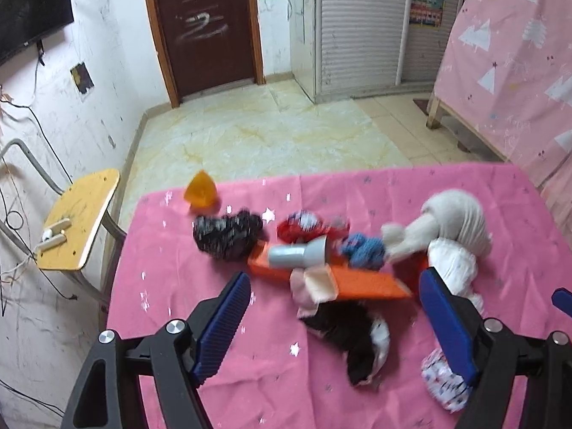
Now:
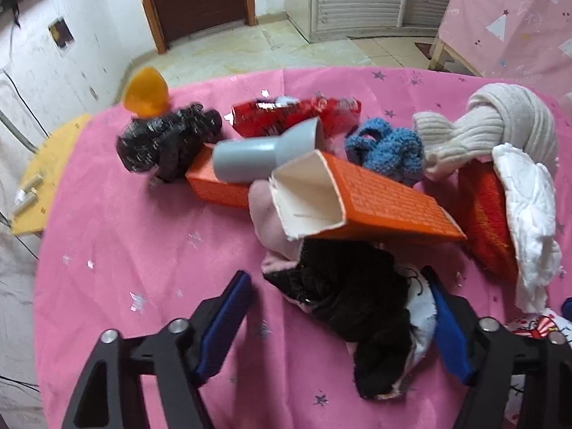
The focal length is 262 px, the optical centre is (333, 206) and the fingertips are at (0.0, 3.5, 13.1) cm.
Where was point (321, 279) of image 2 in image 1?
[327, 318]
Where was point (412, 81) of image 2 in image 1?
[391, 182]
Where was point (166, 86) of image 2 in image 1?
[214, 185]
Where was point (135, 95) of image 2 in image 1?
[191, 191]
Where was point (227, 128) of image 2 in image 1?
[266, 227]
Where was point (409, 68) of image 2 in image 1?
[391, 167]
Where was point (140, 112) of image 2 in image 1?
[195, 203]
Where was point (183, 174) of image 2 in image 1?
[244, 260]
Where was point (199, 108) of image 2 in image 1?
[248, 214]
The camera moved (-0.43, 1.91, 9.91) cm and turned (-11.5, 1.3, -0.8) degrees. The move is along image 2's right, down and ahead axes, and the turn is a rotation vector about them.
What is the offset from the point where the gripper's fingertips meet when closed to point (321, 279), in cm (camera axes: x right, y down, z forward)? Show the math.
Same point in image 1: (327, 318)
Lens distortion: too large to triangulate
Depth ~ 8.4 cm
Right of the camera = (x - centre x) * depth / focal length = (321 - 333) * 8.4 / 262 = -0.4 cm
Down from the camera = (y - centre y) * depth / focal length = (279 - 206) * 8.4 / 262 = 2.3 cm
Offset = (right, down, depth) - fingertips = (-0.4, 2.3, 8.4) - (0.0, 3.5, 13.1) = (-0.4, -1.2, -4.7) cm
If I closed now, would that point be between the fingertips? no
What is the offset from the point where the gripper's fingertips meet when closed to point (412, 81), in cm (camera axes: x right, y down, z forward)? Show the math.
Same point in image 1: (391, 182)
Lens distortion: too large to triangulate
Depth ~ 20.6 cm
Right of the camera ~ 7.0 cm
Down from the camera ~ -11.1 cm
Offset = (right, down, depth) - fingertips = (7.0, -11.1, 20.6) - (0.0, 3.5, 13.1) = (7.0, -14.6, 7.5) cm
If I closed now, would that point be between the fingertips? no
